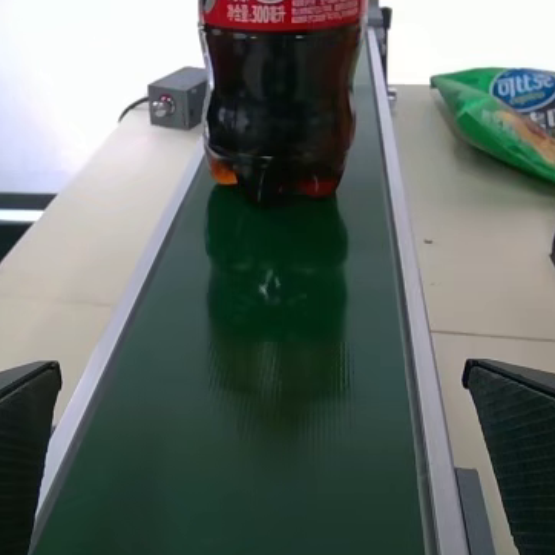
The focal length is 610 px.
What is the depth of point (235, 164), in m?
0.228
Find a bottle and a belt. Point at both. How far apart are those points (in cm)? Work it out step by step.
Bottle: at (276, 78), depth ~ 20.5 cm
Belt: at (253, 457), depth ~ 13.5 cm
Offset across the image ~ 11.3 cm
Depth offset = 20.5 - 13.5 = 7.0 cm
Total distance = sqrt(offset across the image**2 + depth offset**2) = sqrt(11.3**2 + 7.0**2) = 13.3 cm
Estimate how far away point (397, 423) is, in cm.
14.1
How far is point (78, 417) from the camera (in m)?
0.147
